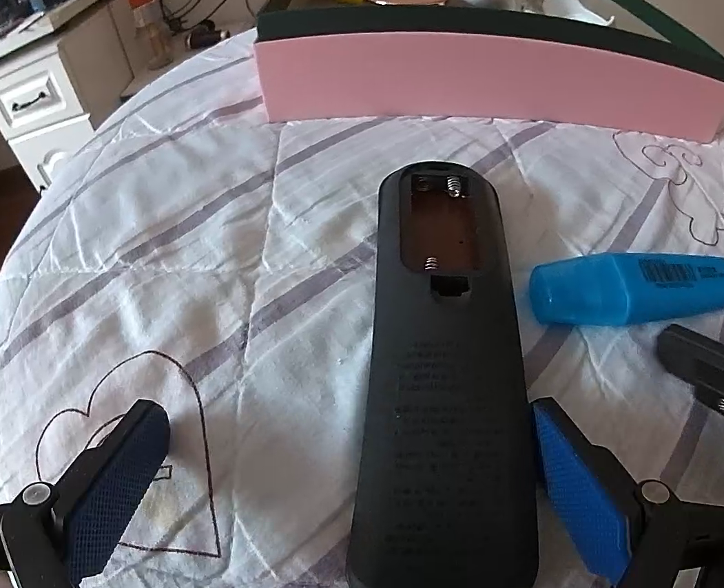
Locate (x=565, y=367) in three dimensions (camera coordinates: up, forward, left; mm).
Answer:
(-22, 117, -62)

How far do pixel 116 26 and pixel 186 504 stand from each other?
114.4 centimetres

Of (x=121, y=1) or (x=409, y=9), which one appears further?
(x=121, y=1)

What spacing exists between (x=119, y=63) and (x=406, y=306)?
1113 millimetres

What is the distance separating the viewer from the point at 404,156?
17.7cm

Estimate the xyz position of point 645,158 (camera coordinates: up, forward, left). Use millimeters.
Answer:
(69, 178, -150)

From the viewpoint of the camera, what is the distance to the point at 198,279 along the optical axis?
139 mm

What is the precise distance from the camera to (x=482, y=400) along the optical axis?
99 millimetres

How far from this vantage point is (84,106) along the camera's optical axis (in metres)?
0.726

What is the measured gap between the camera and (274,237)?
15.1cm

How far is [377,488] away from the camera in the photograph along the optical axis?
88 millimetres

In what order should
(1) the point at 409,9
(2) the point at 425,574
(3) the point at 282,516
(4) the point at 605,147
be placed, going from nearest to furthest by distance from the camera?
1. (2) the point at 425,574
2. (3) the point at 282,516
3. (1) the point at 409,9
4. (4) the point at 605,147

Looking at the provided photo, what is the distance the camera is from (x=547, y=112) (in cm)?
19.5

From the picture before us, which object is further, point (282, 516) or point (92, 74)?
point (92, 74)

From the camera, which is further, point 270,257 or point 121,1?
point 121,1

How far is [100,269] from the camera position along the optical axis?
14.3cm

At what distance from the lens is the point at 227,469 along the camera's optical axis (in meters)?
0.102

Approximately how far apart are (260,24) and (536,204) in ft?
0.476

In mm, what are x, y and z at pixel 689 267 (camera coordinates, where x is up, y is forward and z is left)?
(9, 123, -122)

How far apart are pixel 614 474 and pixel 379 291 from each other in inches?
3.18

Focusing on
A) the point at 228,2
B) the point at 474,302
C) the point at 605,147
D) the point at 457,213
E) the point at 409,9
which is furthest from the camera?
the point at 228,2

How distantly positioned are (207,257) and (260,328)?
3.8 centimetres

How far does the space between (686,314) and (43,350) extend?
232mm
